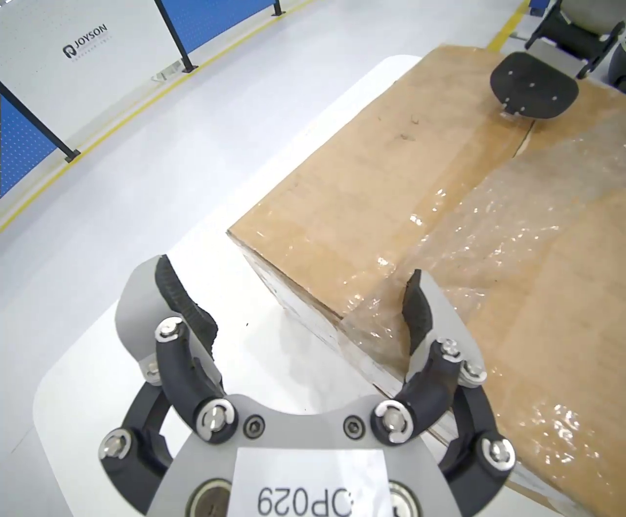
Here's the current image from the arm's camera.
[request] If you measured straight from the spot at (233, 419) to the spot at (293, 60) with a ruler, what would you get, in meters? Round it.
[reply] 2.65 meters
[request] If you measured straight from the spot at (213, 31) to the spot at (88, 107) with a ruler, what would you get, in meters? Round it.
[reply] 1.45 meters
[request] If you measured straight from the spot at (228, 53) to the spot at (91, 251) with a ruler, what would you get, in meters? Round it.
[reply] 2.38 meters
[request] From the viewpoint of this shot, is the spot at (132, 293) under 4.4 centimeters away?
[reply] no
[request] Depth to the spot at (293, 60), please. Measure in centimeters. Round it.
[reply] 198 centimeters
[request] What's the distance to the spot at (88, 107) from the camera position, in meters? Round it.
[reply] 1.83 meters
